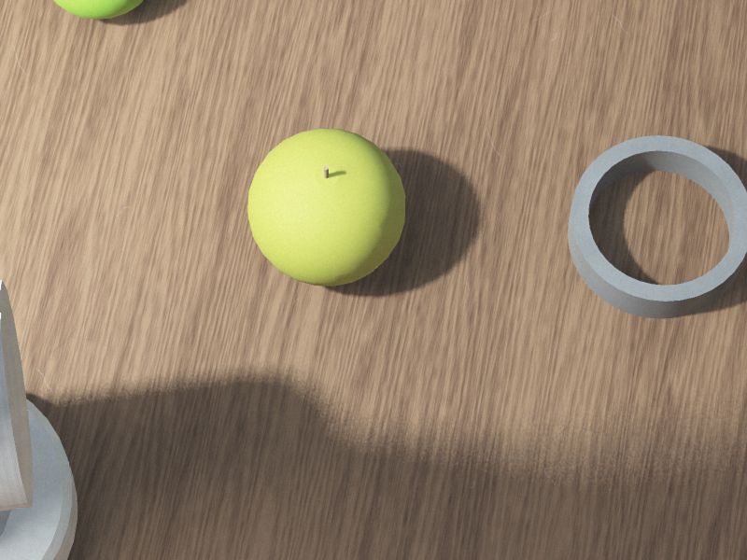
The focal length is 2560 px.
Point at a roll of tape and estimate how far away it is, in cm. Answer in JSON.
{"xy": [673, 161], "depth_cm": 134.6}
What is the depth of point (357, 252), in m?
1.28
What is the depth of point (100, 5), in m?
1.35
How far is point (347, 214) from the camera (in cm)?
127.1
